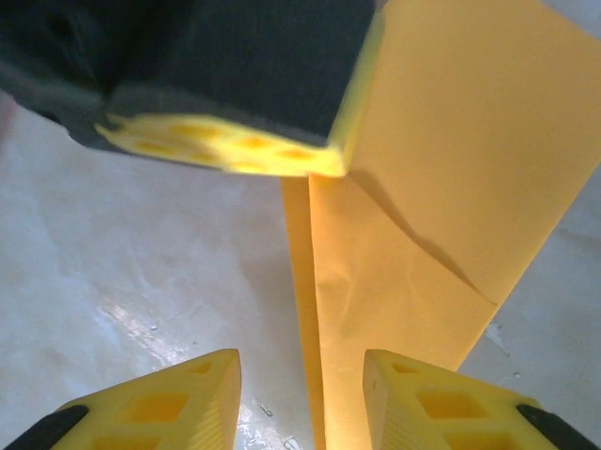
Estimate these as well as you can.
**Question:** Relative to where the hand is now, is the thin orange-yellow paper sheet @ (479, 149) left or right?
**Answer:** right

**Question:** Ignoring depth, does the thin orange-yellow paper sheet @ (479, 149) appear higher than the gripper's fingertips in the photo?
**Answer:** yes

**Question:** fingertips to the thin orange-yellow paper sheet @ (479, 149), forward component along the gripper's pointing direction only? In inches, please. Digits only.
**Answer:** 3

